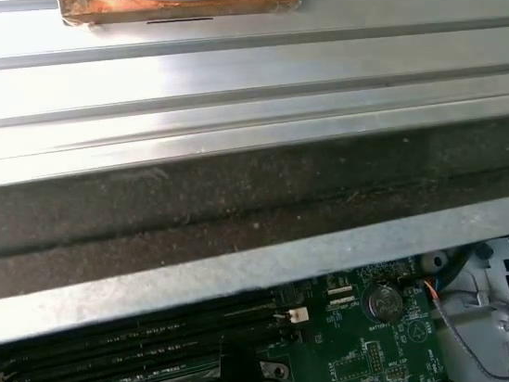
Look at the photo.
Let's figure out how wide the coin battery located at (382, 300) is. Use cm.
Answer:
2.4 cm
